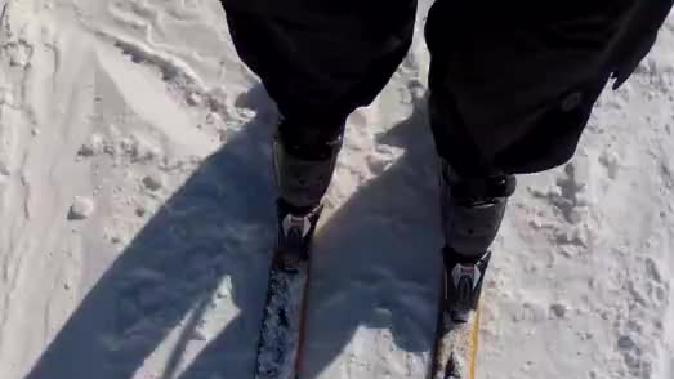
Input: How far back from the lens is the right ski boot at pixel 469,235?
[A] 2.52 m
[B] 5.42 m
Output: A
